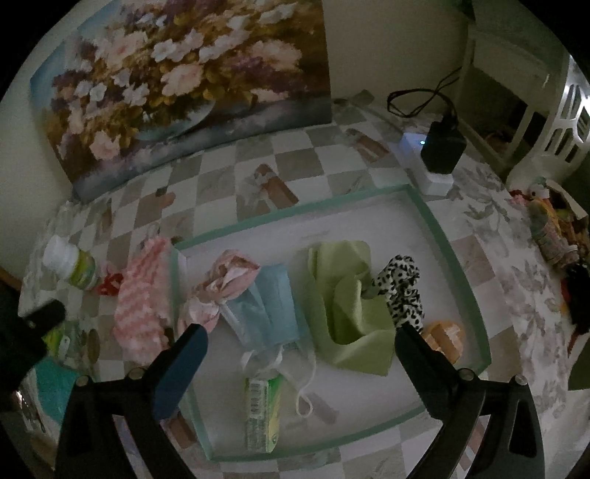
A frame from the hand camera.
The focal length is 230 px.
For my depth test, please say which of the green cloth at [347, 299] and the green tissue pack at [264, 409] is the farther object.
green cloth

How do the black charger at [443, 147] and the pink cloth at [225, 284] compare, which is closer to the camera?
pink cloth

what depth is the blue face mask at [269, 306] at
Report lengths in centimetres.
19.8

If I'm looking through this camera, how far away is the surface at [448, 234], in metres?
0.247

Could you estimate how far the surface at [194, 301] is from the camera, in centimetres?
18.7

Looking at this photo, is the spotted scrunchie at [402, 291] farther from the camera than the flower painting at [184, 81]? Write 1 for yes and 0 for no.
0

